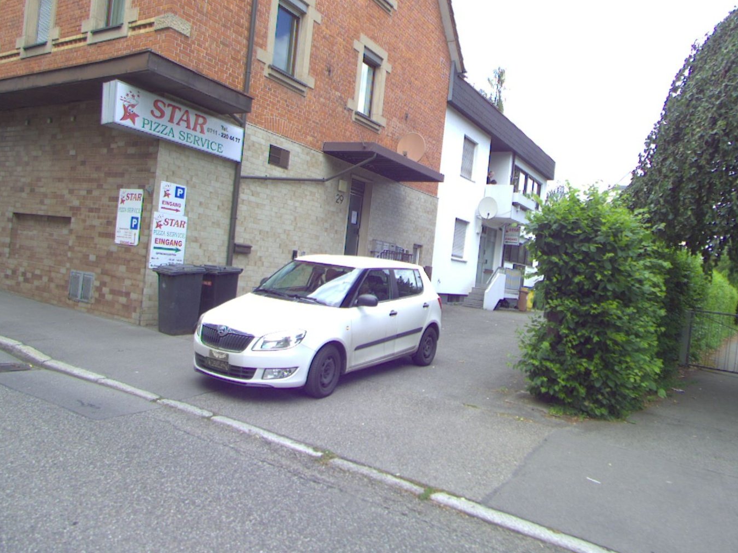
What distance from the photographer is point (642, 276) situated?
5.55m

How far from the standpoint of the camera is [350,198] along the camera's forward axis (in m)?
13.6

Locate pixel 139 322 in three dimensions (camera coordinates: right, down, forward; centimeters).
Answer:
(-372, 72, 905)

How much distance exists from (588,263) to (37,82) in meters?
9.41

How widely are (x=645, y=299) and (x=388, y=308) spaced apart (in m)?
3.11

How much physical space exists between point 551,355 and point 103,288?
760 centimetres

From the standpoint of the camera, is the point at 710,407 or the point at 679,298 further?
the point at 679,298

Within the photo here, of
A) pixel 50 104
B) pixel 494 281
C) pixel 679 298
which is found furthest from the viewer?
pixel 494 281

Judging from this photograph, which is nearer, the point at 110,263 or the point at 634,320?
the point at 634,320

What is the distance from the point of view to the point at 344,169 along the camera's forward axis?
13.1m

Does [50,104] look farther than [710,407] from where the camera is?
Yes

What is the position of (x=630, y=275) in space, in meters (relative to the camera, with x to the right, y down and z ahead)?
(2.86, -0.01, 5.77)

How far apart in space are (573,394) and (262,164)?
7395mm

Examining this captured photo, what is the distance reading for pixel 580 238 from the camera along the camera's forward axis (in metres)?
5.98

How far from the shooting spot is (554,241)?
605 centimetres

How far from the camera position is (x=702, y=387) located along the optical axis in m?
8.83

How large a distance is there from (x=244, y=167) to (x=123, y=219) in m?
2.36

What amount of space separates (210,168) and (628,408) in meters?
7.70

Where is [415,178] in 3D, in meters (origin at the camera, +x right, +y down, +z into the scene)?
(1.28, -2.56, 14.71)

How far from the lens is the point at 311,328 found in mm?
5756

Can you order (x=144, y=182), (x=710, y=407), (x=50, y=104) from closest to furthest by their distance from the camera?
(x=710, y=407) → (x=144, y=182) → (x=50, y=104)

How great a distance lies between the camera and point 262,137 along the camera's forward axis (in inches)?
427

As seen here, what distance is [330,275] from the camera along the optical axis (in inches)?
293
